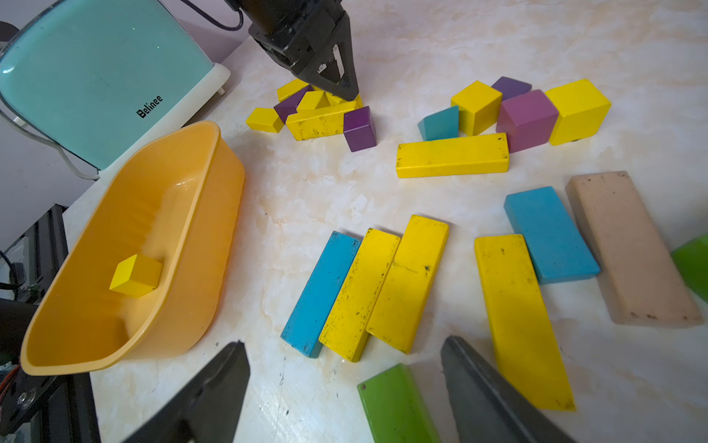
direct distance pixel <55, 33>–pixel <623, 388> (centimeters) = 63.1
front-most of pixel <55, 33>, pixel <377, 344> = pixel <377, 344>
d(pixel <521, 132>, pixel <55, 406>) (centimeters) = 49.5
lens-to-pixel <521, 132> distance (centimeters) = 19.7
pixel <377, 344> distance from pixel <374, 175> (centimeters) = 14.5
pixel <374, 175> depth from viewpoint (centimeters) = 25.4
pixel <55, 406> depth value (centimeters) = 24.8
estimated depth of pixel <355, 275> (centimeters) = 19.4
